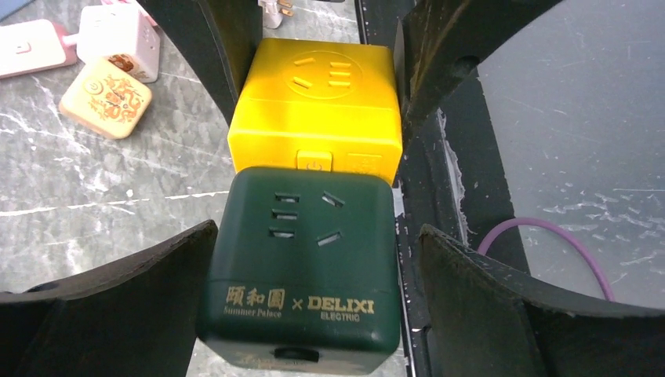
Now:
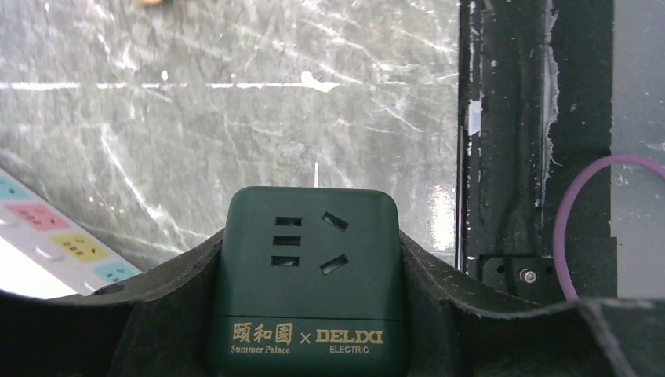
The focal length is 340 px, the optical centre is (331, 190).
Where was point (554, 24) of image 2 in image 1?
[445, 124]
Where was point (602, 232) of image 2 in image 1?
hidden
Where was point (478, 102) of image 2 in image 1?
[398, 189]
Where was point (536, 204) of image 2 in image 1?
hidden
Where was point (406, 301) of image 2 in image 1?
on the gripper
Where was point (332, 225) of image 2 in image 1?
moved
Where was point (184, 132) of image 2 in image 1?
[145, 240]
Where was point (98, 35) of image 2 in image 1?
[74, 166]
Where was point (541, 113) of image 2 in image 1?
[451, 192]
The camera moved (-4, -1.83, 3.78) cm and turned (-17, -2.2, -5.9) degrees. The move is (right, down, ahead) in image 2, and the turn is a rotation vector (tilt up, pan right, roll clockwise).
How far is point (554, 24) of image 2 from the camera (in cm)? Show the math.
In image 1: (445, 124)
Lens distortion: small
Without the rotation = (445, 124) rotated by (17, 2.2, 5.9) degrees = (485, 23)
Shift in x = 485 - 554 = -69 px
Pixels from centre = 485 - 331 = 154 px
Depth = (focal length * move right - pixels from centre * move ahead) / shift = (340 * (-4) - 154 * 3.78) / (-69) = (-1360 - 582.12) / (-69) = -1942.12 / (-69) = 28.1 cm
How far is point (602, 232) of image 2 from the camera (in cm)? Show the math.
In image 1: hidden, so can't triangulate
Estimated depth ~ 28.2 cm
